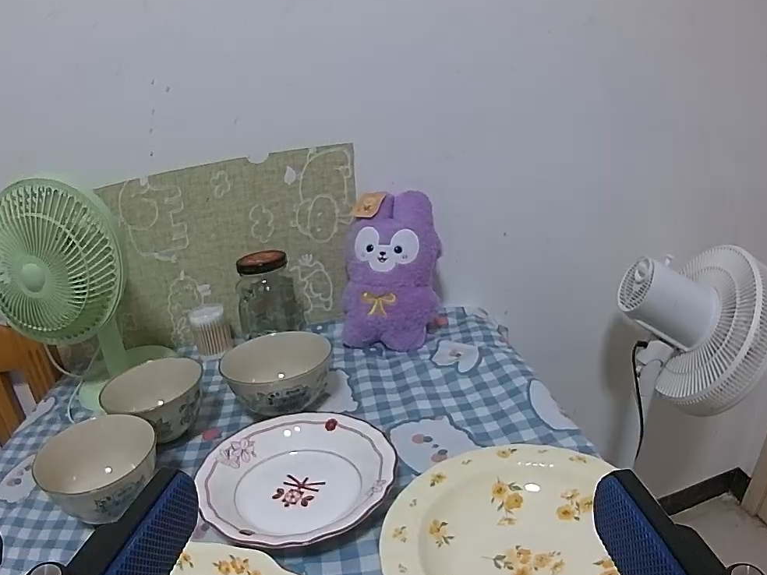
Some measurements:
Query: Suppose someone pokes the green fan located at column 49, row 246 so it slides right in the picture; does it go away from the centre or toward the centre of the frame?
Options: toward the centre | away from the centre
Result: toward the centre
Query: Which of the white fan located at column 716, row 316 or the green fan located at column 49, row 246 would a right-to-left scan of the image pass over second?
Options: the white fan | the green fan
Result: the green fan
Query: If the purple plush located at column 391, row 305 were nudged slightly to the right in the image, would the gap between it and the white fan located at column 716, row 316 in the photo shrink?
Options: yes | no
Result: yes
